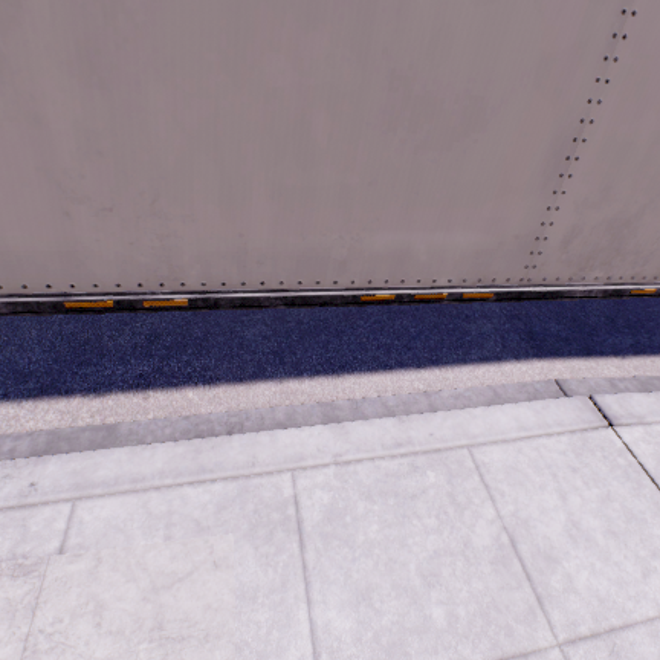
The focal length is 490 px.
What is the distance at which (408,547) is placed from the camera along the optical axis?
116 inches

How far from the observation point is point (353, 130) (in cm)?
265

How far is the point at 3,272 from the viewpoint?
2.90m

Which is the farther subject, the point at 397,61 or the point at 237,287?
the point at 237,287

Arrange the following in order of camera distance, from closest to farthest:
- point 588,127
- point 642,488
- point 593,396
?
point 588,127, point 642,488, point 593,396

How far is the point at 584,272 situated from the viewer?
11.9 feet

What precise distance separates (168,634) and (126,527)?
2.17 feet

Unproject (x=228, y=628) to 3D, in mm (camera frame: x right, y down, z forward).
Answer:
(-484, 1464, 2618)

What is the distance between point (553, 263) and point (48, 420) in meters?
3.91

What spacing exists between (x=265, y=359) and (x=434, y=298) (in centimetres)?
171

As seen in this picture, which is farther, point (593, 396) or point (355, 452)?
point (593, 396)

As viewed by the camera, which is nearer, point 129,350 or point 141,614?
point 141,614

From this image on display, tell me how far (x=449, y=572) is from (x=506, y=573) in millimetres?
335

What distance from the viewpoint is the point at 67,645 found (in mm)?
2498

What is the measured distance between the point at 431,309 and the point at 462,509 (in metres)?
2.49

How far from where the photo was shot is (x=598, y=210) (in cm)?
326

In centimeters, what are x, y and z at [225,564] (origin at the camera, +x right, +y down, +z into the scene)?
(-55, 126, 285)

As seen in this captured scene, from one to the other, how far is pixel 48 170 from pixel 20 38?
0.60m

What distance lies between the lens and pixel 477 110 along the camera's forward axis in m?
2.67

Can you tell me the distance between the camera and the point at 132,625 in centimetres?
258

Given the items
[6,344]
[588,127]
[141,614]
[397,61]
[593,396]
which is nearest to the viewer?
[397,61]

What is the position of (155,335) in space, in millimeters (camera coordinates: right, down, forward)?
(-1553, 26, 4622)

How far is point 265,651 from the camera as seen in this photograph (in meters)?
2.55
